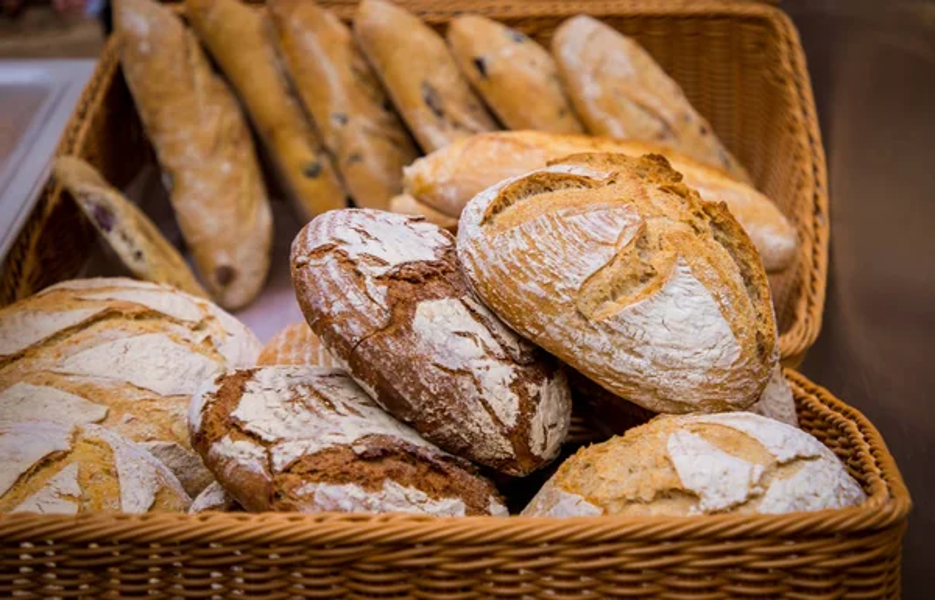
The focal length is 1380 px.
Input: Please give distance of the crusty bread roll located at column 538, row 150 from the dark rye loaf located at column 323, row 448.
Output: 42.5 cm.
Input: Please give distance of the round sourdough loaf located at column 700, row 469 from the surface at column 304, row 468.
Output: 24.4 cm.
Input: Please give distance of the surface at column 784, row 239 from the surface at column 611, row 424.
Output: 30.5 cm.
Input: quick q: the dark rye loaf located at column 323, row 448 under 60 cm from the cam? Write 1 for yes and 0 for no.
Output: 0
